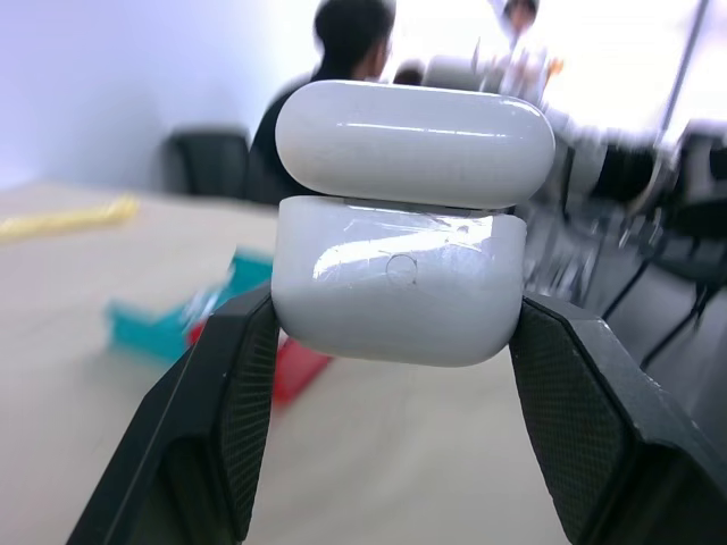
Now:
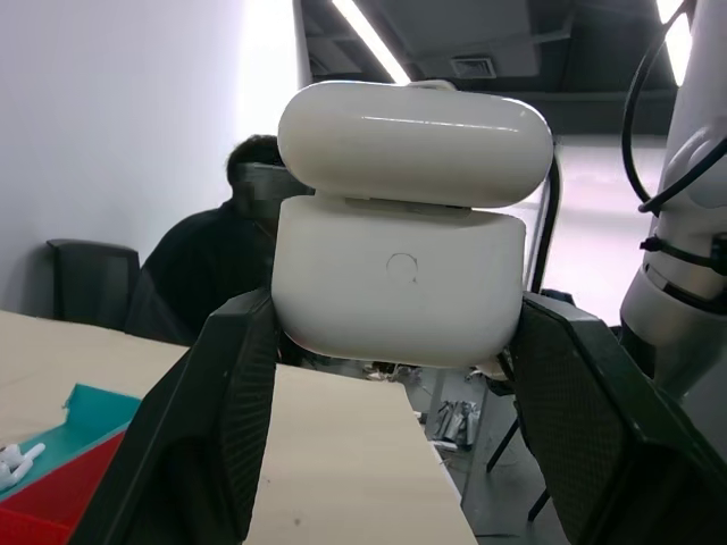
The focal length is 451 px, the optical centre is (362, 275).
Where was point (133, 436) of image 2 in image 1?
on the gripper
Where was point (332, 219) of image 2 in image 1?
moved
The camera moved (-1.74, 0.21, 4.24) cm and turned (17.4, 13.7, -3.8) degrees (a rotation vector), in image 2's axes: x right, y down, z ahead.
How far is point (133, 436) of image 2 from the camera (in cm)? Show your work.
Match in image 1: it moves with the camera, so can't triangulate
Depth by eye ≈ 6.0 cm
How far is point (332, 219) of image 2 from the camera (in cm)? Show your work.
Match in image 1: it moved, so can't triangulate
Depth by eye ≈ 8.8 cm
